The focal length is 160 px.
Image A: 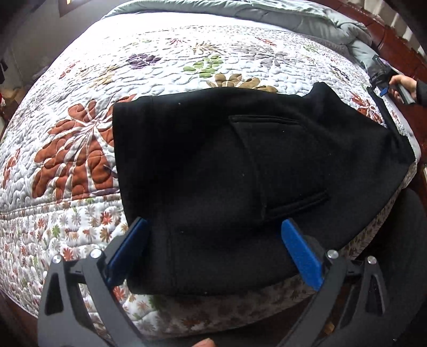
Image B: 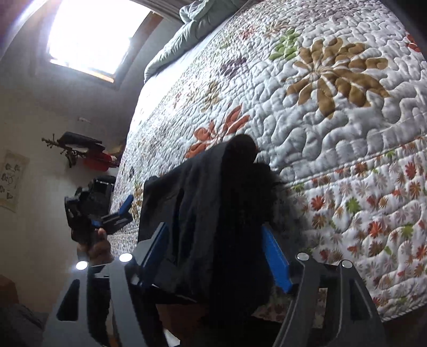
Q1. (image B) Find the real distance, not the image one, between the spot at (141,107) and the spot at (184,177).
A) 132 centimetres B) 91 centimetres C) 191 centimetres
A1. A)

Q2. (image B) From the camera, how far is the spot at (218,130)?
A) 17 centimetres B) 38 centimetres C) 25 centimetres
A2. C)

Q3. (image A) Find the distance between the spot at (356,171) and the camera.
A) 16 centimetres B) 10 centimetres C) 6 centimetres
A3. A)

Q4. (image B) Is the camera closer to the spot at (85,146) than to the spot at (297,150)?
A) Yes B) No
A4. B)

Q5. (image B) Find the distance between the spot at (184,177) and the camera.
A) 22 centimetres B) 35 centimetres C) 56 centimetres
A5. A)

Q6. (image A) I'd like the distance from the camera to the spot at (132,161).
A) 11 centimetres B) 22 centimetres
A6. A)

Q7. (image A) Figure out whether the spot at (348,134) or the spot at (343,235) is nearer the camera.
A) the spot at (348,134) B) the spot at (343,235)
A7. B)

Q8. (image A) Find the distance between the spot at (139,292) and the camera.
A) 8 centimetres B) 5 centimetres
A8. A)

